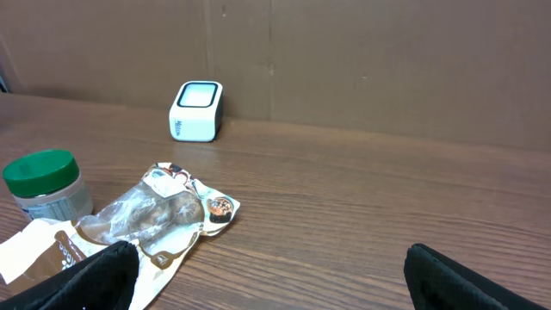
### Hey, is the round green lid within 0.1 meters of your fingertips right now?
No

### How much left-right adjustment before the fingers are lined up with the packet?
Left: 0.121 meters

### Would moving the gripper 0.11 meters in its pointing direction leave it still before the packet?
Yes

